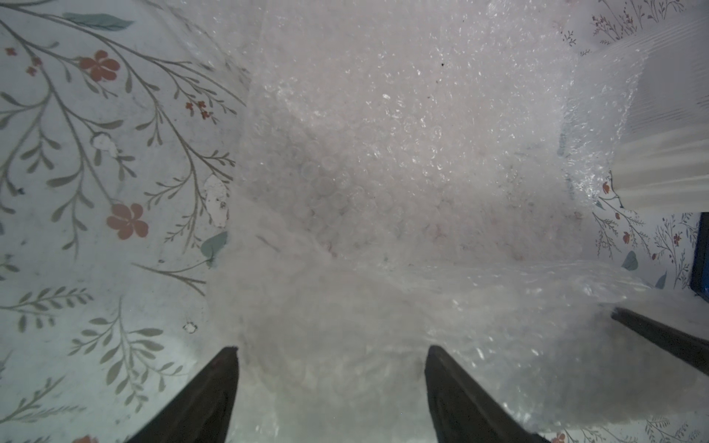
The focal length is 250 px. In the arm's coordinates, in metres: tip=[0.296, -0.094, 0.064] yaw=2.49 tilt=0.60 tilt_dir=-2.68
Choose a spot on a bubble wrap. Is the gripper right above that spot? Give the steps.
Bubble wrap: at (383, 134)
Spot straight below the gripper: (313, 314)
Gap right in the image ≈ 0.046 m
Gap up in the image ≈ 0.107 m
Image right, in the arm's axes = (cos(yaw), sin(yaw)) = (cos(2.49), sin(2.49)) = (-0.795, 0.606)
Image up, in the arm's axes = (-sin(yaw), cos(yaw)) = (-0.606, -0.795)
Move = gap right × image right + gap up × image up = 0.046 × (-0.795, 0.606) + 0.107 × (-0.606, -0.795) = (-0.101, -0.057) m
Target = tip + move = (0.296, -0.094) + (-0.101, -0.057) = (0.195, -0.151) m
Length of the move = √((-0.101)² + (-0.057)²) = 0.116 m
Lined up (within 0.02 m)? 0.116 ≥ 0.02, so no
